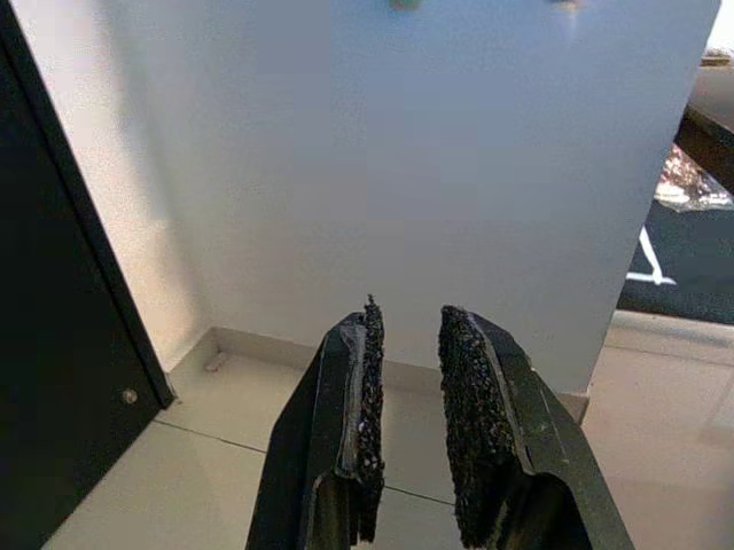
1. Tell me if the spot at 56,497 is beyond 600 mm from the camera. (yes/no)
Yes.
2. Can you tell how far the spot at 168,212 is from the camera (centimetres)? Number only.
96.6
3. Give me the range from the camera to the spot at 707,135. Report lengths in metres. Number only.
0.648
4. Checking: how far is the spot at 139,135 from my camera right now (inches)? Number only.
34.5
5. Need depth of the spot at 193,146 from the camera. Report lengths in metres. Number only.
0.890
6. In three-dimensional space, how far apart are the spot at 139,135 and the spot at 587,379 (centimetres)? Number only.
98.1
